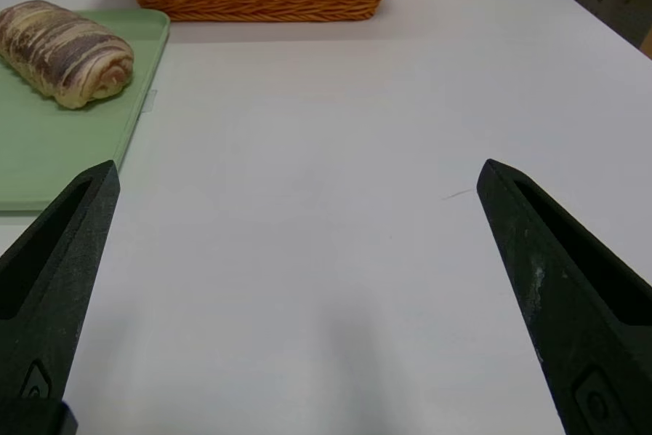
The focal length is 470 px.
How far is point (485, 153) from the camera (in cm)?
29.4
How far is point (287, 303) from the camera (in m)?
0.217
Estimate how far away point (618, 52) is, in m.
0.389
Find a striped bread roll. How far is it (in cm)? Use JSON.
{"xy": [69, 57], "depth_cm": 32.5}
